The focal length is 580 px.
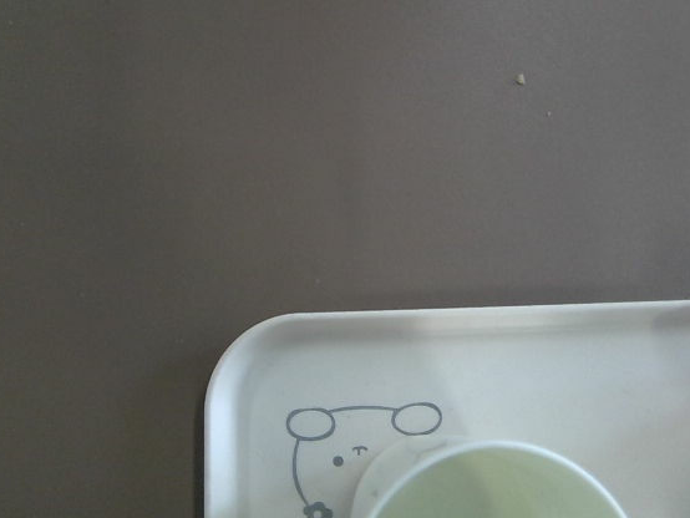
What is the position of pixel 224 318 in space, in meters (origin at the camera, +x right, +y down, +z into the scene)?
(-0.048, 0.024, 0.231)

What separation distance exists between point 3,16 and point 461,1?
19.8 cm

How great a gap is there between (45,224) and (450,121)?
0.17 meters

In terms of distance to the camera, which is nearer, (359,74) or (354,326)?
(354,326)

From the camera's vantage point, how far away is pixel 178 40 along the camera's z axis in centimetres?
24.6

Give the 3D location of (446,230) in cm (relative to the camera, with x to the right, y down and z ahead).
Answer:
(4.2, -1.2, 24.1)

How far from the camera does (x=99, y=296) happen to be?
22.9 cm

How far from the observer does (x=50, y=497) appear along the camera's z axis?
217 mm

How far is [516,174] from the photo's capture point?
0.25 m

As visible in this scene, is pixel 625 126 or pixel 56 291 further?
pixel 625 126

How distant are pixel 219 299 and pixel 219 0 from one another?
13.0 centimetres

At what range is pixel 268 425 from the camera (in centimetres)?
22.4

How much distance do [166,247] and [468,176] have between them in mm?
129

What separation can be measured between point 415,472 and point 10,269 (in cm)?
17.7

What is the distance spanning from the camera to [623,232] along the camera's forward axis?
24.5cm

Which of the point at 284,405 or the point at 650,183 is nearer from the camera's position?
the point at 284,405

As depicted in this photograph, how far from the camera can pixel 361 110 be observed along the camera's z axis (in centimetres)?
24.6

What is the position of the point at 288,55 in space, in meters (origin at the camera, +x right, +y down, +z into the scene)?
(-0.024, -0.088, 0.248)

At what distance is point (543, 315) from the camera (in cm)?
23.3

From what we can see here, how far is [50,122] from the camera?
0.782 ft

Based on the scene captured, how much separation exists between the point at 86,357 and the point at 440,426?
0.460 ft
